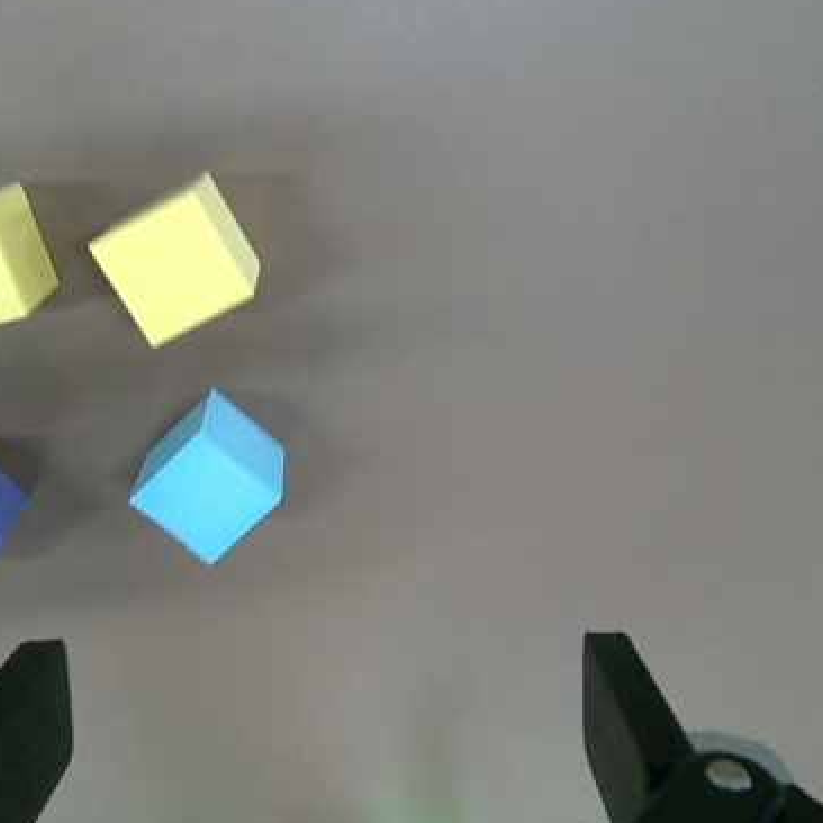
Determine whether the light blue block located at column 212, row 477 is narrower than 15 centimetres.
Yep
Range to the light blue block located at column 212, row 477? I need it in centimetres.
47.8
